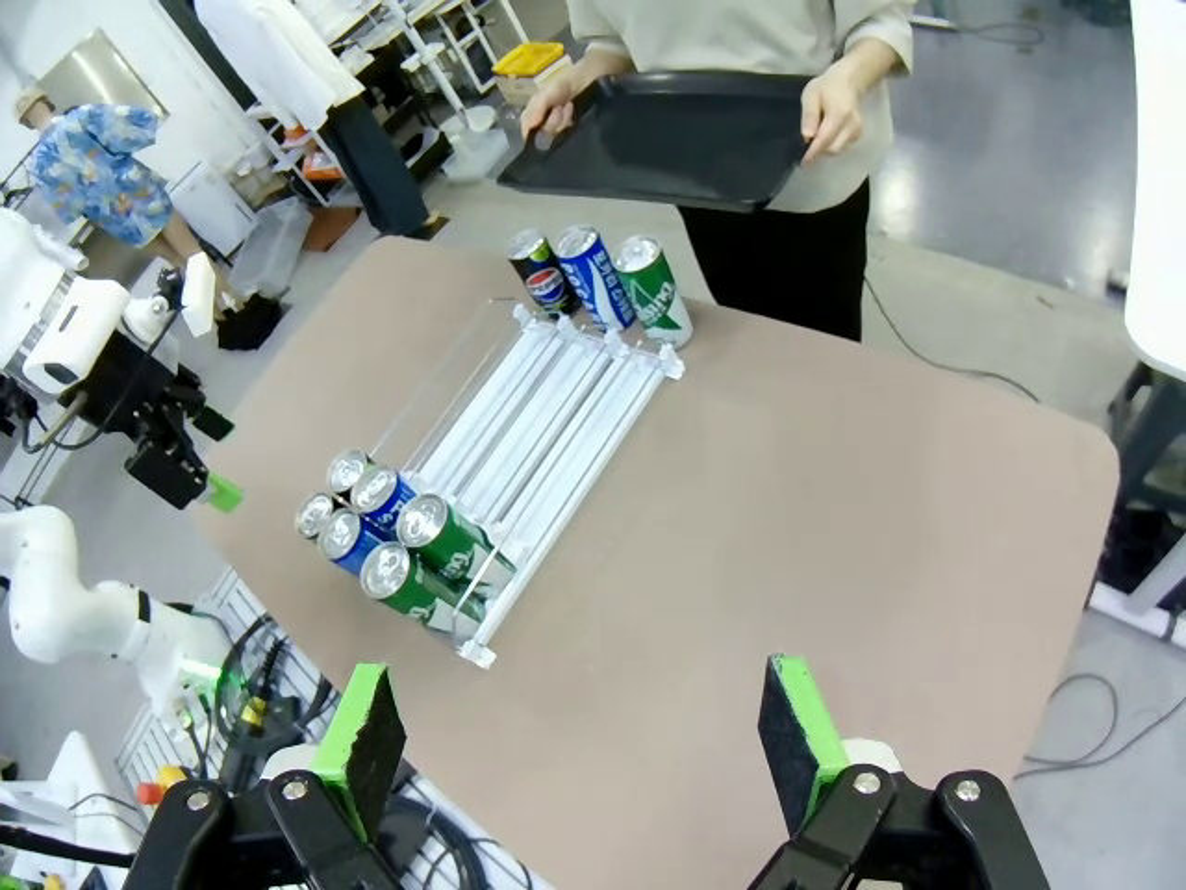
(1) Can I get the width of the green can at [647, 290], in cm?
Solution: roughly 5.1 centimeters
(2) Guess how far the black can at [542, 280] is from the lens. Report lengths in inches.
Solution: I'd say 30.7 inches.
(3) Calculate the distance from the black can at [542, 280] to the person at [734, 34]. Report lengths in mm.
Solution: 386 millimeters or so.
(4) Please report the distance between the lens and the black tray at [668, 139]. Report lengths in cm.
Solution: Roughly 74.9 centimeters.
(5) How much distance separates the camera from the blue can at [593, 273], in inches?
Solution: Maybe 28.0 inches.
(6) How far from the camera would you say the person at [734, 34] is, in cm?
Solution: 68.1 centimeters from the camera.
